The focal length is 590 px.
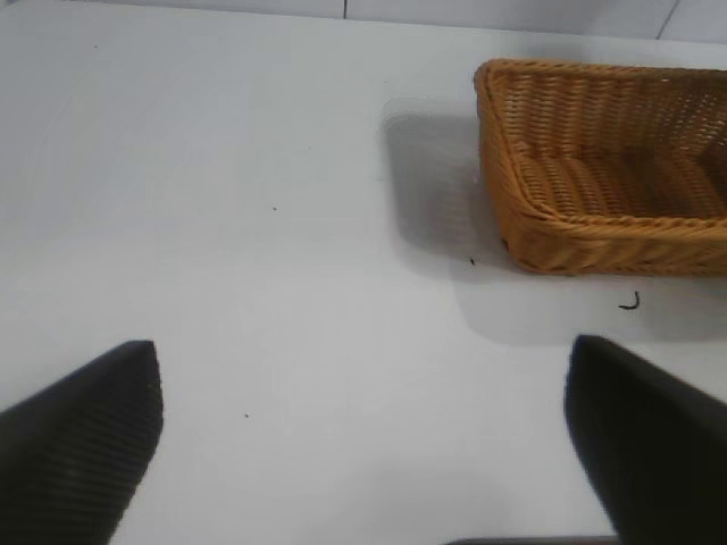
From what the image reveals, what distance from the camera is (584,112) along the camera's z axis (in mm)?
538

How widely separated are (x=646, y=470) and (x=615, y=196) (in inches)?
18.55

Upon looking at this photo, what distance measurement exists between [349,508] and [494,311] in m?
0.182

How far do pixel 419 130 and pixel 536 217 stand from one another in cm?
22.0

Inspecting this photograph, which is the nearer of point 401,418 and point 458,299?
point 401,418

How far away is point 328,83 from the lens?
0.607m

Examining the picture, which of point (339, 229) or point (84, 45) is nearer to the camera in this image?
point (339, 229)

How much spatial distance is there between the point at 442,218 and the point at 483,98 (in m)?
0.106

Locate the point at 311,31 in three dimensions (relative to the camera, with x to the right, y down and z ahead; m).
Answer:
(-0.065, -0.257, 0.658)

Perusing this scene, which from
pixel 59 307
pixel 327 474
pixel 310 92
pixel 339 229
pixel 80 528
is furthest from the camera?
pixel 310 92

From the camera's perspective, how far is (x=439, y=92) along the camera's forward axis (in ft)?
2.022

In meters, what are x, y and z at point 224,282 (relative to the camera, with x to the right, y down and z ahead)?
(-0.111, 0.019, 0.445)

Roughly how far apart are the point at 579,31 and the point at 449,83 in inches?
8.94

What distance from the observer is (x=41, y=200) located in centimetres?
47.9

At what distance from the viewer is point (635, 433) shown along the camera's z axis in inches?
3.82

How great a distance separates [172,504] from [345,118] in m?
0.377

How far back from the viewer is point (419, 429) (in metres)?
0.390

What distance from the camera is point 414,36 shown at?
0.676m

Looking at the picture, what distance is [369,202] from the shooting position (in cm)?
51.0

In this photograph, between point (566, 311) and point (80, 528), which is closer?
point (80, 528)

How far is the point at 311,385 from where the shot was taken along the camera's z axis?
401 mm

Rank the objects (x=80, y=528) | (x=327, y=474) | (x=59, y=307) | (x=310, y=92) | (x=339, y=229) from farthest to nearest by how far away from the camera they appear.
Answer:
(x=310, y=92) → (x=339, y=229) → (x=59, y=307) → (x=327, y=474) → (x=80, y=528)

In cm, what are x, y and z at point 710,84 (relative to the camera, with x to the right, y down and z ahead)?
(30.6, -15.6, 52.2)
